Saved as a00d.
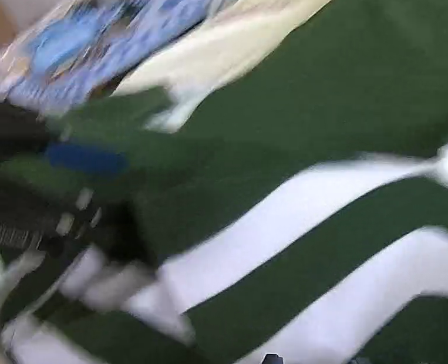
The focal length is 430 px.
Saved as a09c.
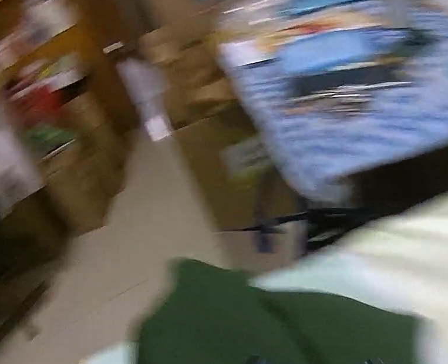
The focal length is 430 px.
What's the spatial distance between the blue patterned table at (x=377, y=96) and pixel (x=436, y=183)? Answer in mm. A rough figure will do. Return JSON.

{"result_mm": 146}

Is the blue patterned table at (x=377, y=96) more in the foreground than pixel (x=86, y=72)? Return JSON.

{"result": true}

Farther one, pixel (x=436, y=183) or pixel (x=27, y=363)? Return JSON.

{"result": "pixel (x=27, y=363)"}

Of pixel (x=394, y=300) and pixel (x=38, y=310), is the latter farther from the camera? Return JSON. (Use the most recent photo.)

{"result": true}

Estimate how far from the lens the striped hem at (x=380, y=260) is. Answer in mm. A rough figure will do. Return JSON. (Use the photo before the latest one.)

{"result_mm": 167}

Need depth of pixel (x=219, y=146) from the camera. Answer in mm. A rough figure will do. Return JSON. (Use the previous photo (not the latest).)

{"result_mm": 292}

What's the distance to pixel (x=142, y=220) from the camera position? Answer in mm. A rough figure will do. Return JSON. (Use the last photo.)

{"result_mm": 1933}

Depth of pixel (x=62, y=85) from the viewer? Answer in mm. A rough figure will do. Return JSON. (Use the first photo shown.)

{"result_mm": 710}

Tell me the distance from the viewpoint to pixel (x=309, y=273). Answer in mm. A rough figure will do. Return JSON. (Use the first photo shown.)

{"result_mm": 178}

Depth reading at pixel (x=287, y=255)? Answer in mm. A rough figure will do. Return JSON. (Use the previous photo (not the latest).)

{"result_mm": 188}

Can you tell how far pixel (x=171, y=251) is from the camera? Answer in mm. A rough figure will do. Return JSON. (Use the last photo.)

{"result_mm": 1691}

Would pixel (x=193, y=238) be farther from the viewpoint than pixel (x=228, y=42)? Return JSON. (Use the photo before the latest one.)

{"result": false}

